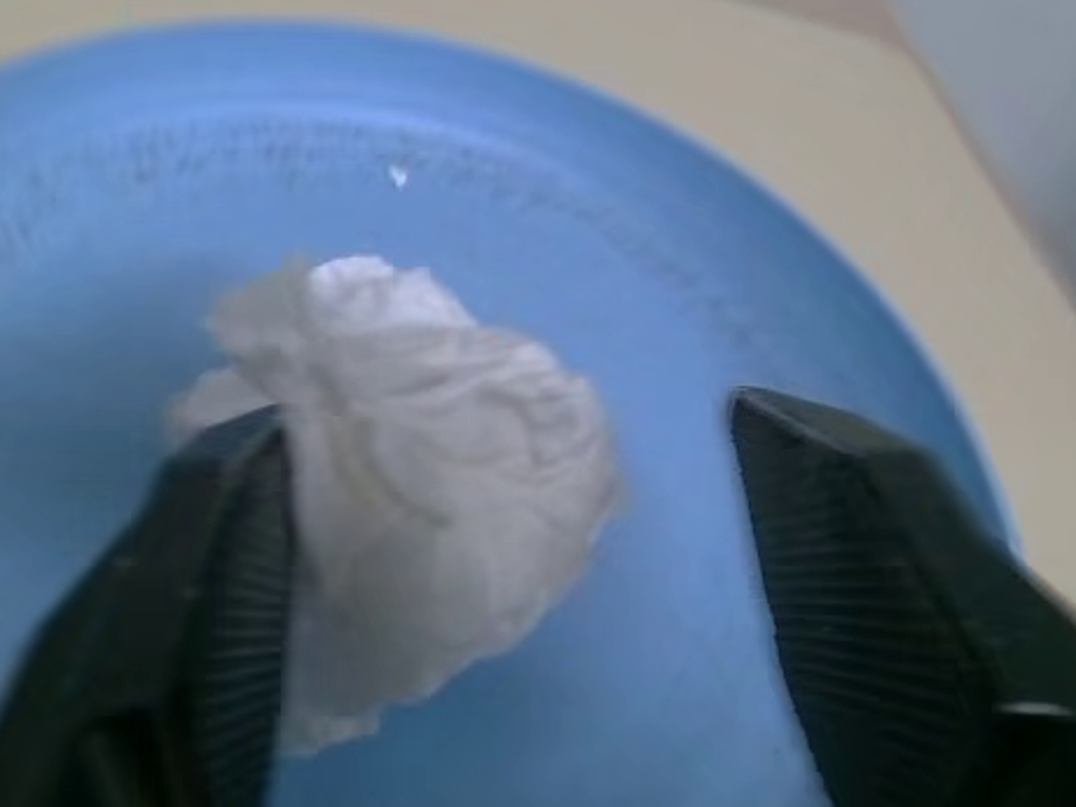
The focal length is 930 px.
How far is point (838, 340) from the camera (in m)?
0.19
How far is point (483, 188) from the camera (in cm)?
21.7
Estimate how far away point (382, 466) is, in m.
0.10
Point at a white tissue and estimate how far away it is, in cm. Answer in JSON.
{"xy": [454, 461], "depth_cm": 10.3}
